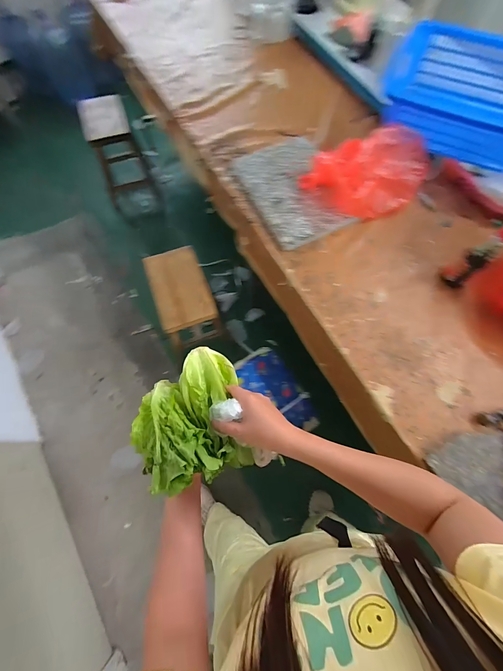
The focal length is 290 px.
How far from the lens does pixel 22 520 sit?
3.585 feet

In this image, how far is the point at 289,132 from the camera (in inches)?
45.61

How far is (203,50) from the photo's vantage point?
1.32m

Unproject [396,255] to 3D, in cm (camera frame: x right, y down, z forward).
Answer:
(44.6, -24.7, 88.8)

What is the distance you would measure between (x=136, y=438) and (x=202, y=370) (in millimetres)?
136

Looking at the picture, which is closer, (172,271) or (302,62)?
(172,271)

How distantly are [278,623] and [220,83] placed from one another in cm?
161.7

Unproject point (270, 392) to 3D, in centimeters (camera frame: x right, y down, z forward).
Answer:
(6.3, 19.3, 97.1)

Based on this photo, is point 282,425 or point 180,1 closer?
point 282,425

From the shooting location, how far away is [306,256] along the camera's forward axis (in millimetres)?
919

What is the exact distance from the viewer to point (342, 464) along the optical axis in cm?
38.3

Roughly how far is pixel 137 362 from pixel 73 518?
0.72 metres

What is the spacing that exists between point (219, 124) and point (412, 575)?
1408 millimetres

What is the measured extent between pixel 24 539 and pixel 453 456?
4.797 feet

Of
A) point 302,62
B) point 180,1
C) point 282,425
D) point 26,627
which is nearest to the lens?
point 282,425

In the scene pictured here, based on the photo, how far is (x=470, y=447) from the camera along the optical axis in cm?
67.8

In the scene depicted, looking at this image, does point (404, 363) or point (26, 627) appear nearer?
point (404, 363)

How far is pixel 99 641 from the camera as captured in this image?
112.7cm

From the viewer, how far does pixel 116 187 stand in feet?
5.87

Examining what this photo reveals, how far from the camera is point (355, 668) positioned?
21.0 centimetres

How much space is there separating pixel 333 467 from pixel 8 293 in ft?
6.88

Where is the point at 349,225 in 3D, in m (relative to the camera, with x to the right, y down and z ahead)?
(0.300, -0.336, 0.885)

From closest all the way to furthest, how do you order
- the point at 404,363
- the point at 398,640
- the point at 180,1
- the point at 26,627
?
the point at 398,640
the point at 404,363
the point at 26,627
the point at 180,1
